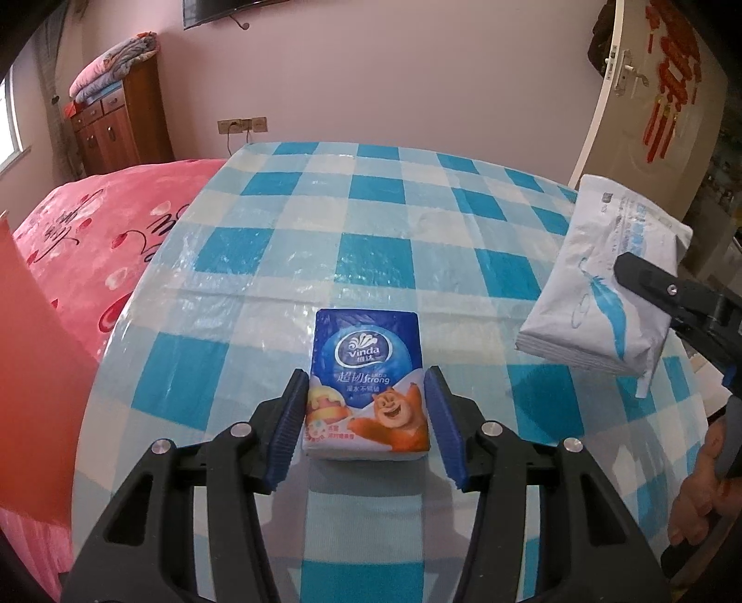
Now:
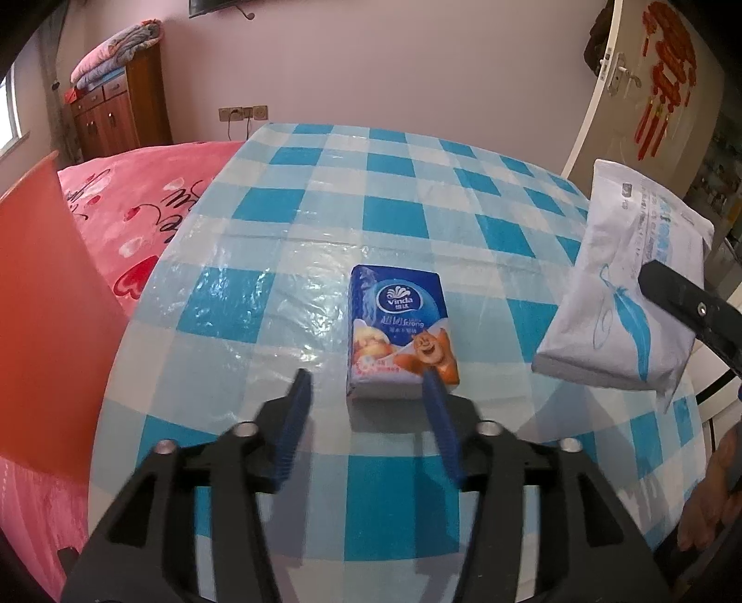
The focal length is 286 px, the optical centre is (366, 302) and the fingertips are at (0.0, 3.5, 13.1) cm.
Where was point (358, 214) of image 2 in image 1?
[332, 257]
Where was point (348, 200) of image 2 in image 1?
[323, 238]
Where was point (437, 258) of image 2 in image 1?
[423, 316]
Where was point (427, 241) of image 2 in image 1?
[412, 293]
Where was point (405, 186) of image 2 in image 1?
[392, 216]
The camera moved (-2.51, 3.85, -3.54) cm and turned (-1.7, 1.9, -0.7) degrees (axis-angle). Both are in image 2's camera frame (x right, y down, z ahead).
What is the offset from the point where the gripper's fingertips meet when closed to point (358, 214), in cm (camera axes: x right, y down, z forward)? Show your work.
Match in image 1: (332, 257)
Lens distortion: small
With the camera's turn undone = (332, 257) rotated by (1.7, -1.9, 0.7) degrees = (323, 248)
Parallax in x = 323 - 358 = -35 px
Pixels from centre = 323 - 366 = -43 px
Depth = (focal length * move right - pixels from centre * move ahead) / parallax = (286 * (-2.51) - (-43) * (-3.54)) / (-35) = (-717.86 - 152.22) / (-35) = -870.08 / (-35) = 24.9 cm
Right of the camera: about -0.7 cm
Down from the camera: about -8.0 cm
Offset = (right, down, depth) - fingertips = (-0.7, -8.0, 24.9) - (0.0, 3.5, 13.1) = (-0.7, -11.5, 11.8) cm
Between the fingers? no
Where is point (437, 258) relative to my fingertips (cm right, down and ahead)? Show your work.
Match in image 1: (423, 316)
Lens distortion: small
With the camera's turn undone = (423, 316) rotated by (1.7, -1.9, 0.7) degrees = (413, 308)
Parallax in y = 308 - 258 = 50 px
Pixels from centre = 308 - 302 = 6 px
Depth = (focal length * move down - pixels from centre * move ahead) / parallax = (286 * 3.85 - 6 * (-3.54)) / 50 = (1101.1 - (-21.24)) / 50 = 1122.34 / 50 = 22.4 cm
Right of the camera: about 5.7 cm
Down from the camera: about -3.6 cm
Offset = (right, down, depth) - fingertips = (5.7, -3.6, 22.4) - (0.0, 3.5, 13.1) = (5.7, -7.1, 9.3) cm
Between the fingers? no
